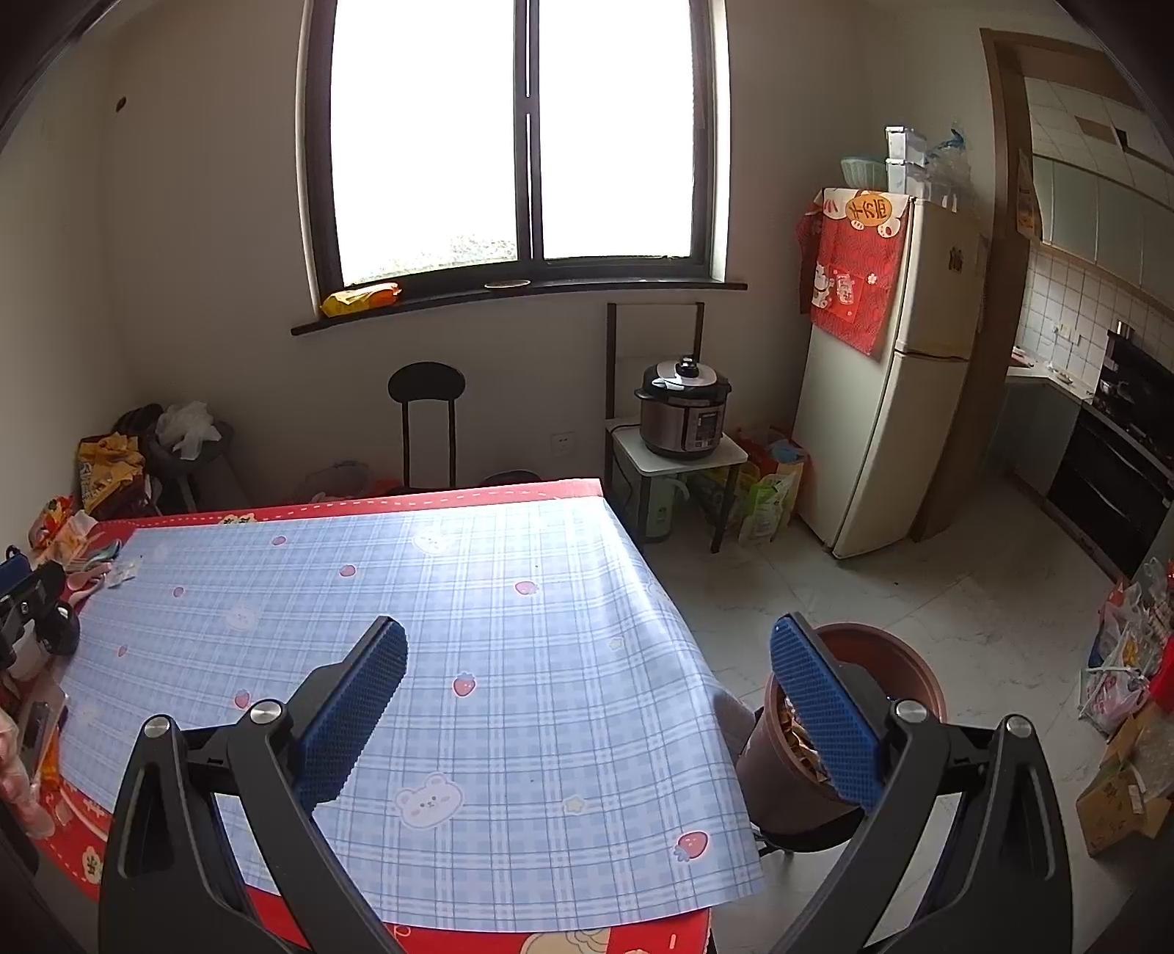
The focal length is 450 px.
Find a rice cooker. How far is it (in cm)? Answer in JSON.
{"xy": [682, 395], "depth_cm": 127.2}
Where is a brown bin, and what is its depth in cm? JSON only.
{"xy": [784, 800], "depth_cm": 41.4}
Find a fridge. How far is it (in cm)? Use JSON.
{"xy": [874, 419], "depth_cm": 128.7}
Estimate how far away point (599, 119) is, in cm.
118.1
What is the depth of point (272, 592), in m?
0.545
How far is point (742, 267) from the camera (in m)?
1.479
